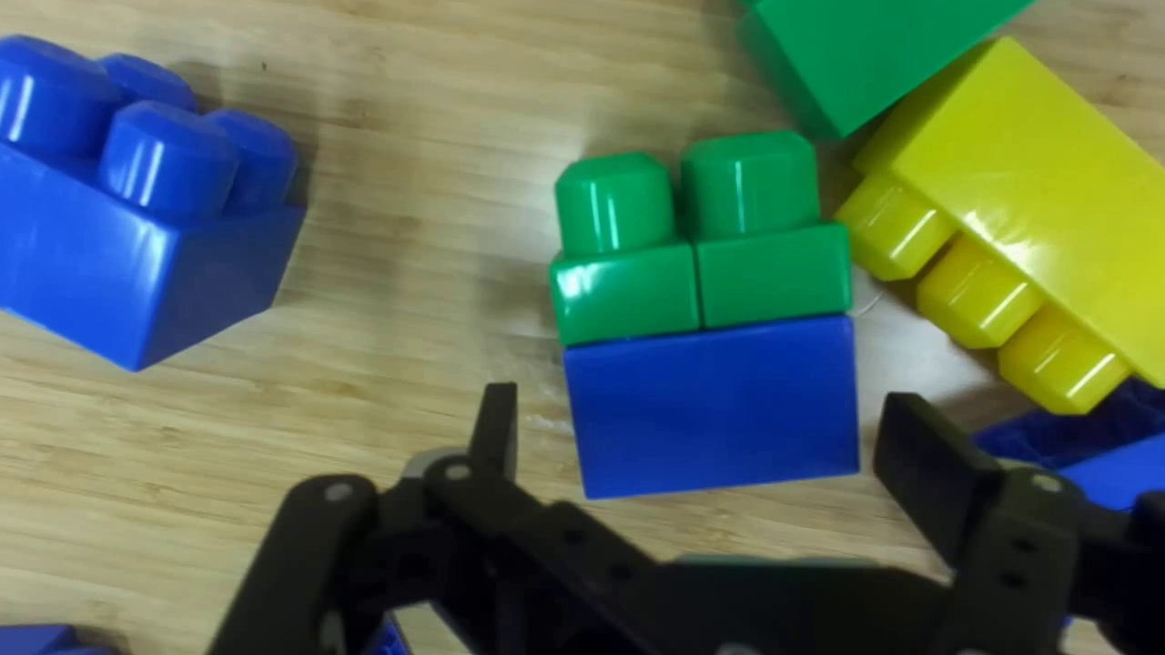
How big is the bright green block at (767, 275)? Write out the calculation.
Real span ≈ 3.3 cm
Edges: (700, 284), (850, 265)
Apparent span = sqrt((850 - 700)^2 + (284 - 265)^2) = 151 px
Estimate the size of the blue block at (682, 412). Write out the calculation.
Real span ≈ 6.5 cm
Edges: (574, 424), (855, 393)
Apparent span = sqrt((855 - 574)^2 + (424 - 393)^2) = 283 px
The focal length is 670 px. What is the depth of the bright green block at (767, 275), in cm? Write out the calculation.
Distance = focal length * real span / apparent span = 670 * 3.3 / 151 = 14.6 cm
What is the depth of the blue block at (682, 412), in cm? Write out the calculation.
Distance = focal length * real span / apparent span = 670 * 6.5 / 283 = 15.4 cm
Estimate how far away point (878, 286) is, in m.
0.203
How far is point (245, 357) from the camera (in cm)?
22.4
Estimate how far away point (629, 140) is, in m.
0.195
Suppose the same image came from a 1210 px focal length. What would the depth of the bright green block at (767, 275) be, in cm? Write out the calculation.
Distance = focal length * real span / apparent span = 1210 * 3.3 / 151 = 26.4 cm
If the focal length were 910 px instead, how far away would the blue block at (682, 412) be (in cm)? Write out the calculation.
Distance = focal length * real span / apparent span = 910 * 6.5 / 283 = 20.9 cm
